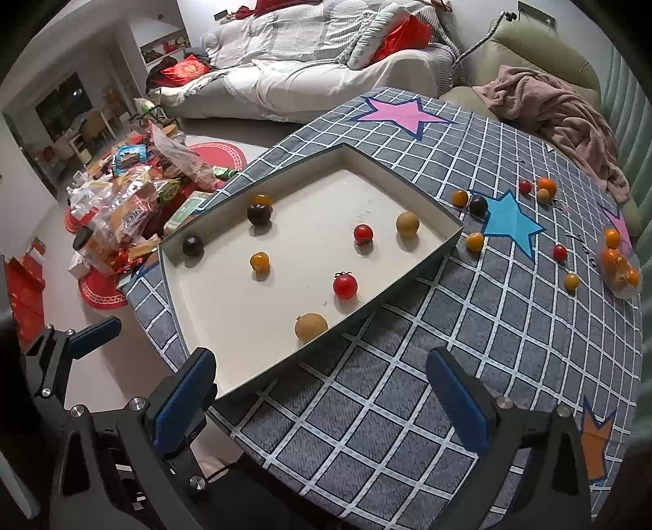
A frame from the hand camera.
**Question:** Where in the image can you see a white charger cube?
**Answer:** No white charger cube in this image

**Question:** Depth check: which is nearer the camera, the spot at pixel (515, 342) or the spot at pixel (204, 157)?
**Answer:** The spot at pixel (515, 342)

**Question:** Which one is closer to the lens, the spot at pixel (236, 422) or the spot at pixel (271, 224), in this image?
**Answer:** The spot at pixel (236, 422)

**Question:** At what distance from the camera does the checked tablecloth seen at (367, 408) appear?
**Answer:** 183 mm

